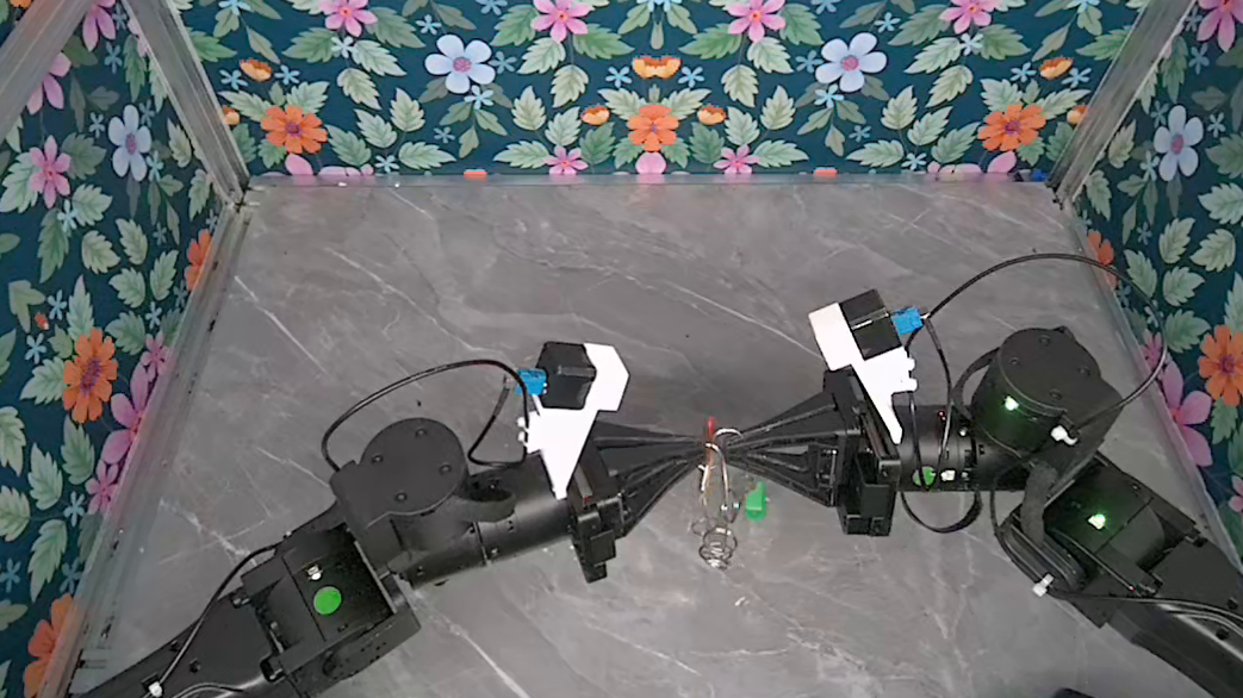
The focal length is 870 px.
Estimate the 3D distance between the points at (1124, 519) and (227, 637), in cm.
52.2
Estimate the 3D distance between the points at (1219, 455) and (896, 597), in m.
0.428
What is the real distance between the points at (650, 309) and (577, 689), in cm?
45.3
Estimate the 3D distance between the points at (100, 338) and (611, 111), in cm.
67.1
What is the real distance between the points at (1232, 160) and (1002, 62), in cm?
28.5
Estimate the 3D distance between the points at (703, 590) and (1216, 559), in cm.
48.2
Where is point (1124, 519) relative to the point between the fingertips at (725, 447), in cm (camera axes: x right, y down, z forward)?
23.0, 3.0, -6.4
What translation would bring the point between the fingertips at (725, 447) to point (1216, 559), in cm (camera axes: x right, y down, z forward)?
27.1, 4.6, -8.4
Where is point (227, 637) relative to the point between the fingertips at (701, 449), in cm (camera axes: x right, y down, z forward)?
-27.2, 8.1, -10.5
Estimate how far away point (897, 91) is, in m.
1.168
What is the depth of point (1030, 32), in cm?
109.2
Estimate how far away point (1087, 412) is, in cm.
48.6
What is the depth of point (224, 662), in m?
0.471
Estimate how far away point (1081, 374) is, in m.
0.505
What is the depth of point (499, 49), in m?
1.103
